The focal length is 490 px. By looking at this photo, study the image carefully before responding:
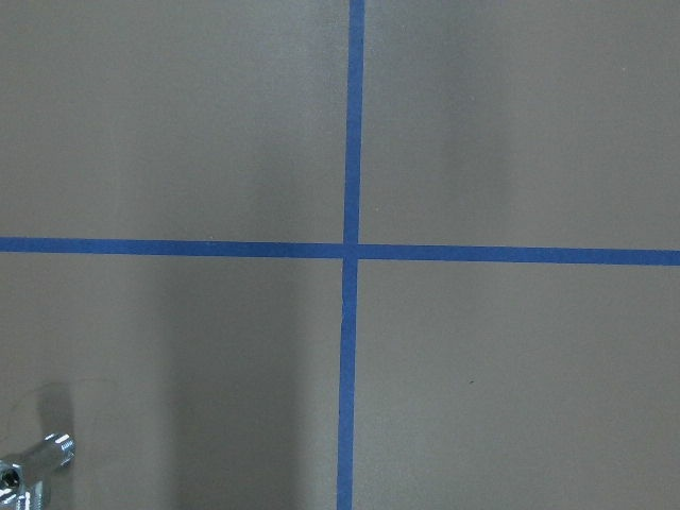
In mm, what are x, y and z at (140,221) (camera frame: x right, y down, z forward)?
(-135, -22, 332)

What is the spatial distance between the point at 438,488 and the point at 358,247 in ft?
0.552

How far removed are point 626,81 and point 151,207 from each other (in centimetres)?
32.9

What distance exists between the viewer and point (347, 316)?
328 mm

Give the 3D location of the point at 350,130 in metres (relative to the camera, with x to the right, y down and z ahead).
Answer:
(0.007, -0.083, 0.329)

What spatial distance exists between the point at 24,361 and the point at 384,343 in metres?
0.244

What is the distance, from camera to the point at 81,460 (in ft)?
1.085

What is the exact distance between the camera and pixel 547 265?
325 mm

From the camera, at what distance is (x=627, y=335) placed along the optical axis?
32.3 cm

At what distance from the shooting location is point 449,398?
0.325 metres

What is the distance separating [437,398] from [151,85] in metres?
0.286

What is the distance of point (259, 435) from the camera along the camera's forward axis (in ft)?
1.075

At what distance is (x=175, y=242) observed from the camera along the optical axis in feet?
1.086

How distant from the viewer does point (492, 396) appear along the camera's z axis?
0.324 meters

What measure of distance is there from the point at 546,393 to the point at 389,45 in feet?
0.835

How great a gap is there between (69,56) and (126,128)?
0.064 meters

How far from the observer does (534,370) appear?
32.4 centimetres

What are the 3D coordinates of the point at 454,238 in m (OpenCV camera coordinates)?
(0.076, -0.010, 0.326)
